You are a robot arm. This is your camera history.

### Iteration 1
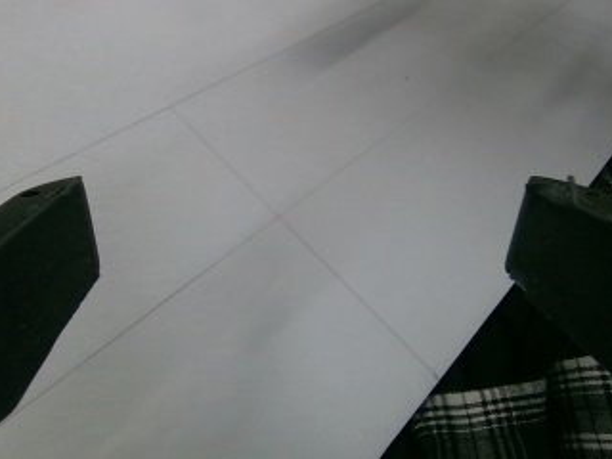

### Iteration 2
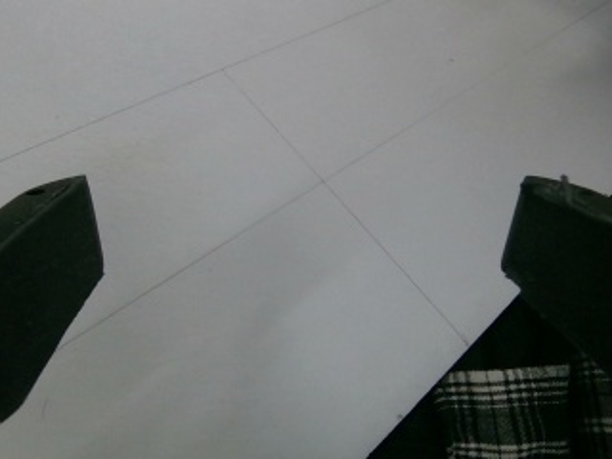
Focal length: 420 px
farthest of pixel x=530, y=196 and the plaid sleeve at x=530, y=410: plaid sleeve at x=530, y=410
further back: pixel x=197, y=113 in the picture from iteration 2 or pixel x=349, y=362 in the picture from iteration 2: pixel x=197, y=113 in the picture from iteration 2
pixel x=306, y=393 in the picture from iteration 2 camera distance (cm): 16.9
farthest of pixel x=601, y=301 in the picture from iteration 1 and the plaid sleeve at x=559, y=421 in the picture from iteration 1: plaid sleeve at x=559, y=421 in the picture from iteration 1
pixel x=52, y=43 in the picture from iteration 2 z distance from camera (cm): 21.8
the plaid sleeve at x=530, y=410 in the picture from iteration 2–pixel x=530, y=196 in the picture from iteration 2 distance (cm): 19.5
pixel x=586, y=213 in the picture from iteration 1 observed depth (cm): 7.3
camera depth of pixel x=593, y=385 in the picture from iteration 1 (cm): 22.3
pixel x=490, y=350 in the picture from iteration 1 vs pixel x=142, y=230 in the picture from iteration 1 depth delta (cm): 5.4
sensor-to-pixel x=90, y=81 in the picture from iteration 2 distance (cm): 21.2
